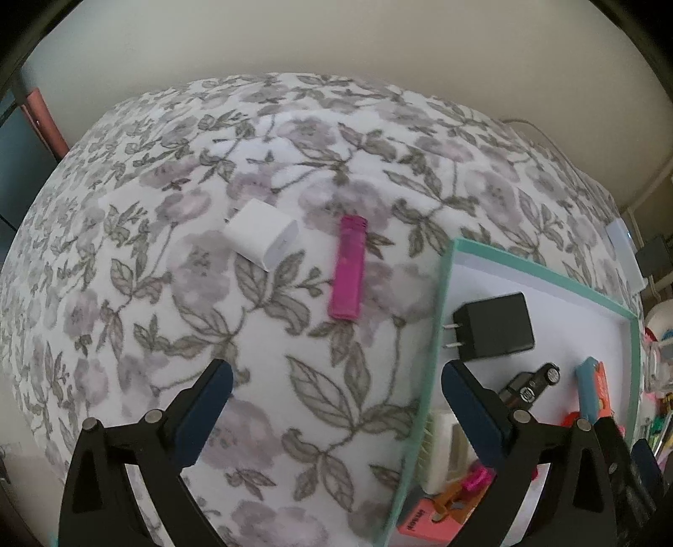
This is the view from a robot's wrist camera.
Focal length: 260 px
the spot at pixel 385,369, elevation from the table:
0 centimetres
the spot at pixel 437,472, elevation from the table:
3 centimetres
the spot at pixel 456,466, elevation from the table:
3 centimetres
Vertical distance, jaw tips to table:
4 centimetres
